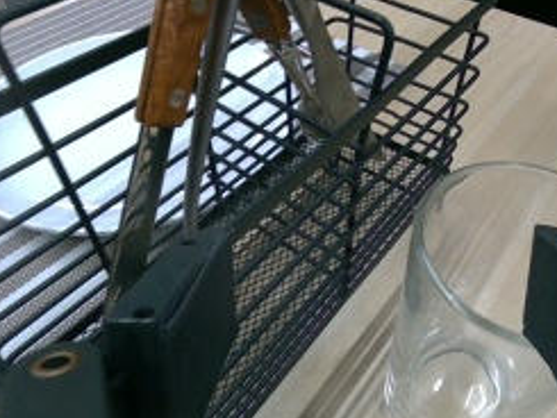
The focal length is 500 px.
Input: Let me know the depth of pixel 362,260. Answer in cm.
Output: 20
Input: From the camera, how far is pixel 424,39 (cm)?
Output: 41
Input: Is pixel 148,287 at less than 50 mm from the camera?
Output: Nope.
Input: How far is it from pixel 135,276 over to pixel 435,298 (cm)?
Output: 11
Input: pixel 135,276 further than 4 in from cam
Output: Yep.
